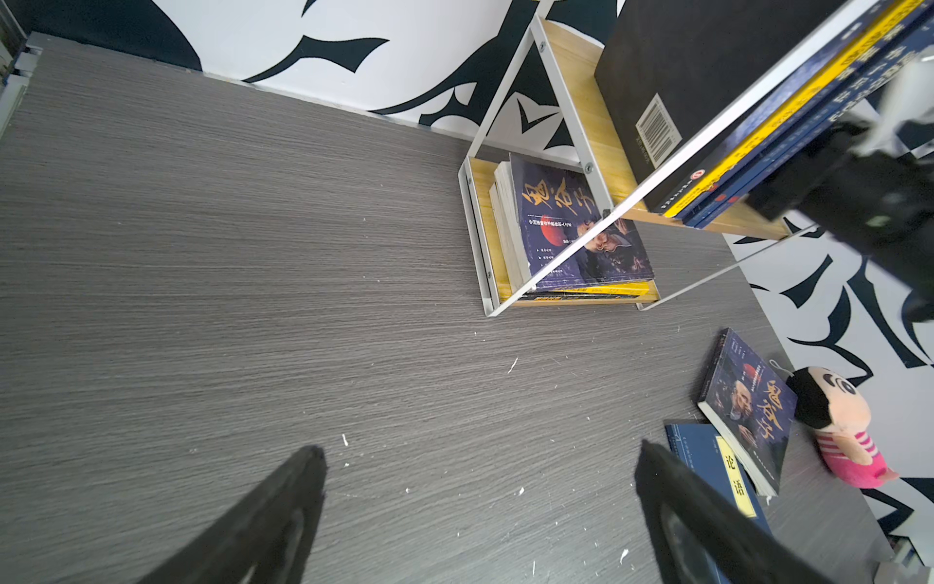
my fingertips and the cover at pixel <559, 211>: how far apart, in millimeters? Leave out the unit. 338
